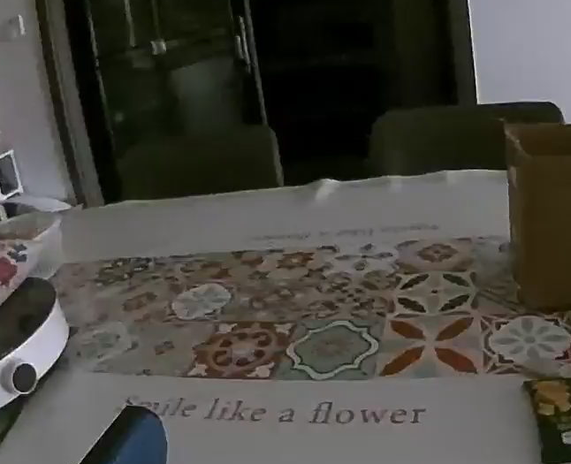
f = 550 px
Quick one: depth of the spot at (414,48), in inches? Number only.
68.2
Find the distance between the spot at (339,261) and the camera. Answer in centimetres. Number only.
67.5
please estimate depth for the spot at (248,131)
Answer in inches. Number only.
42.4
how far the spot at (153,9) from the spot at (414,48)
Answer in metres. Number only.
0.973
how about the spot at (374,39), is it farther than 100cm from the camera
yes
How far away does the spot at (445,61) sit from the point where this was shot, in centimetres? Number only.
169.0
